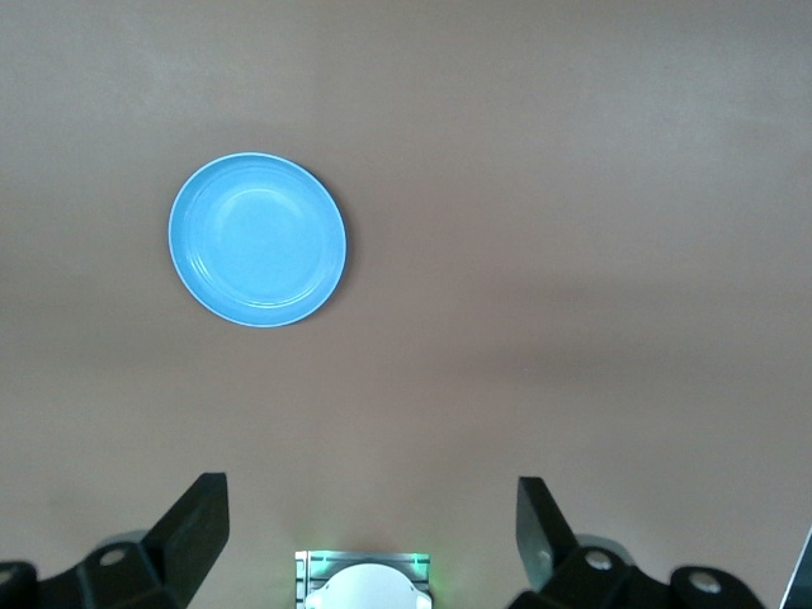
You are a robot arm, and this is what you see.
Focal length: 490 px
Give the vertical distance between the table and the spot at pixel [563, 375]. Its height is 0.0 centimetres.
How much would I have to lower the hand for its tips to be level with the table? I'd estimate 43.7 centimetres.
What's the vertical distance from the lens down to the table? The camera is at 57.7 centimetres.
